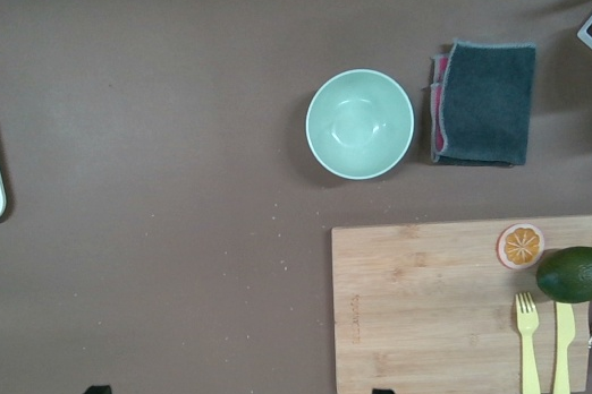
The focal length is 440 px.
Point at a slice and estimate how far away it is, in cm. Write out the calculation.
Pixel: (519, 246)
Opposite edges: (497, 246), (543, 246)
Span in the image = 543 - 497 = 46 px
Physical span: about 5.7 cm
Distance = focal length * physical span / span in the image = 440 * 5.7 / 46 = 54.5 cm
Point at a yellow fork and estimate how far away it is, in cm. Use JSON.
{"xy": [527, 319], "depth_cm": 55.3}
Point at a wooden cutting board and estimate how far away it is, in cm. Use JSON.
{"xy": [424, 291], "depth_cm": 56.2}
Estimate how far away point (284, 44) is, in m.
0.529
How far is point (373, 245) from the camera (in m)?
0.554
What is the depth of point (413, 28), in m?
0.519
